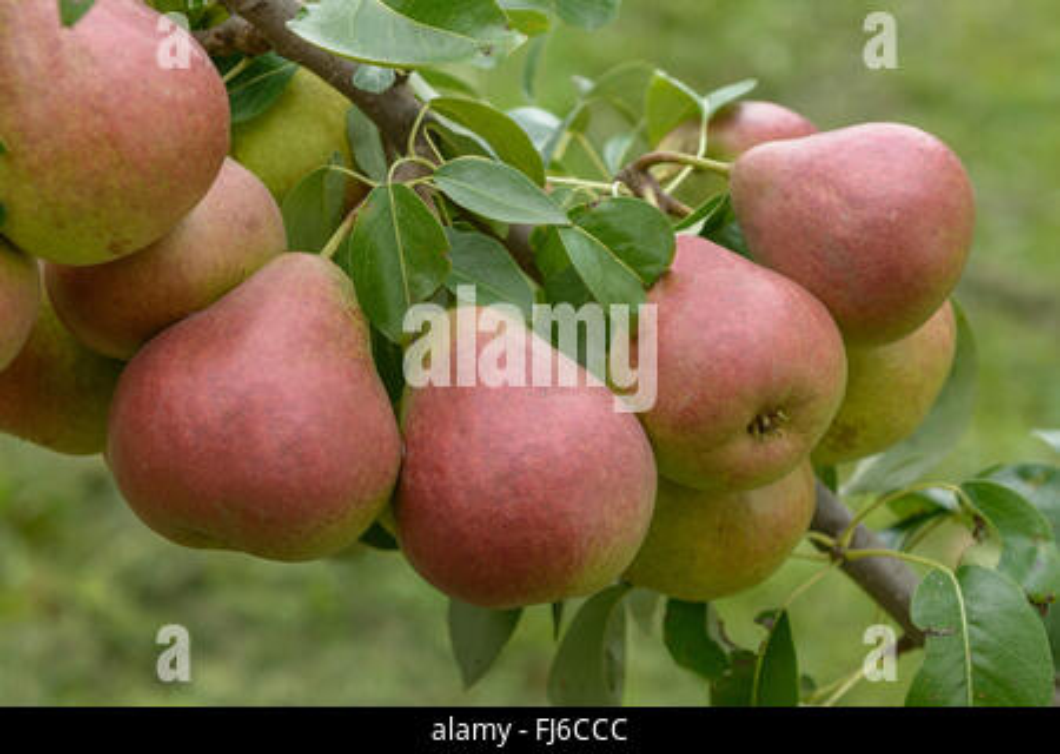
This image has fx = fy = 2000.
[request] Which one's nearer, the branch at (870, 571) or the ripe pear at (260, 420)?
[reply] The ripe pear
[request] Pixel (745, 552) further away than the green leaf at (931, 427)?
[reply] No
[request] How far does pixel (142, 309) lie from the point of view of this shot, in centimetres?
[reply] Approx. 44.1 cm
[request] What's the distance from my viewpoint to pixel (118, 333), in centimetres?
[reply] Approx. 44.5 cm
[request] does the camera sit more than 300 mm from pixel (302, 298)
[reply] Yes
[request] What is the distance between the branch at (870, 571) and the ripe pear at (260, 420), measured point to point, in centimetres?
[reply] Approx. 18.9 cm
